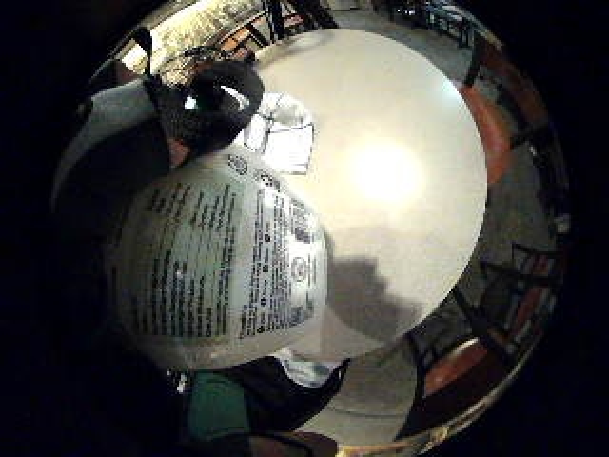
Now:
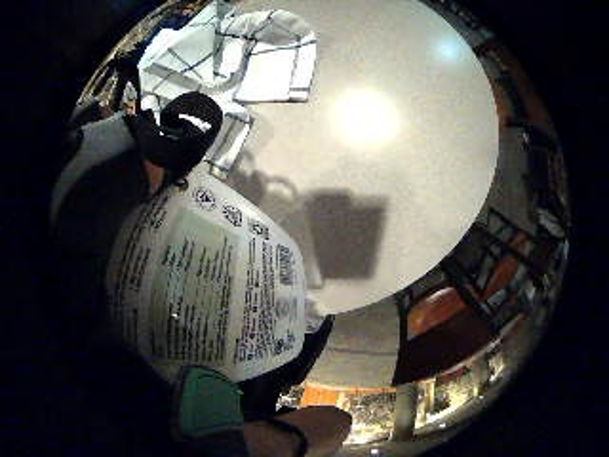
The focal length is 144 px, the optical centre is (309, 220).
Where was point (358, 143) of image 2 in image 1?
[342, 205]
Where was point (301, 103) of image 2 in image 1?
[301, 176]
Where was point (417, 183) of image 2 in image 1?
[398, 234]
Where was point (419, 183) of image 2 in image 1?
[400, 234]
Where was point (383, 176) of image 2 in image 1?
[364, 230]
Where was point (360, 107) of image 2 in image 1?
[343, 176]
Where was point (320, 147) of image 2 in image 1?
[314, 209]
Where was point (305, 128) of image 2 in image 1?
[303, 194]
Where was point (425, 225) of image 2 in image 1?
[413, 273]
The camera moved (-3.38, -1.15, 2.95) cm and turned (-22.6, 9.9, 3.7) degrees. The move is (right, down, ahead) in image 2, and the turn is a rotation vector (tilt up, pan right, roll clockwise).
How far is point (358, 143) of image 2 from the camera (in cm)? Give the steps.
Same point in image 1: (342, 205)
Lens distortion: too large to triangulate
Depth ≈ 10.8 cm
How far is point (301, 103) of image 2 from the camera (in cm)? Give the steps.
Same point in image 1: (301, 176)
Lens distortion: too large to triangulate
Depth ≈ 10.1 cm
